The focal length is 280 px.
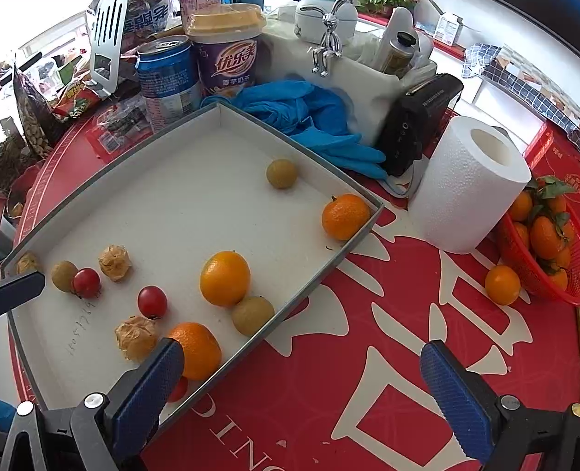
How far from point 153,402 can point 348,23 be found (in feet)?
0.918

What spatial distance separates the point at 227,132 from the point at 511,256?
29.1cm

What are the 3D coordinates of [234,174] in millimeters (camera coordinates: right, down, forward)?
(-48, -54, 243)

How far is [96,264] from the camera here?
0.193 m

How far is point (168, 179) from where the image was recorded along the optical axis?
238mm

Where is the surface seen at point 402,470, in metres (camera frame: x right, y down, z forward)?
(0.070, 0.146, 0.122)

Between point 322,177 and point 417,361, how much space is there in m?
0.156

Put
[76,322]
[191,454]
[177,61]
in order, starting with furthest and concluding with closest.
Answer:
1. [177,61]
2. [76,322]
3. [191,454]

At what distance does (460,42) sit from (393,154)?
1459mm

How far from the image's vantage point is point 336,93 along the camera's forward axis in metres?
0.233

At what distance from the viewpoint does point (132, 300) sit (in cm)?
18.0

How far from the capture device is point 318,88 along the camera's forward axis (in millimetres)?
237

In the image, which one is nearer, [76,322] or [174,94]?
[76,322]

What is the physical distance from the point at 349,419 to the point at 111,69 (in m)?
0.395

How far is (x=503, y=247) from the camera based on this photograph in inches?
8.01

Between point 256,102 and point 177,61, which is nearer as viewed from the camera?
point 177,61

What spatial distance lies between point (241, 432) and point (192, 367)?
0.051 metres

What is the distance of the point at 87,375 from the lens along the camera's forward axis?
0.146 metres

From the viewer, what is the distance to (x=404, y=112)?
0.685ft

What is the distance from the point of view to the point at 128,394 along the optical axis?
0.064 metres

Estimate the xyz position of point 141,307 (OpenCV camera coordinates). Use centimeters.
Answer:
(-9.8, 4.5, 16.5)

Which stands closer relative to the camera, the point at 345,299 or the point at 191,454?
the point at 191,454

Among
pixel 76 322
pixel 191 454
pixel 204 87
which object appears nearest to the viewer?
pixel 191 454
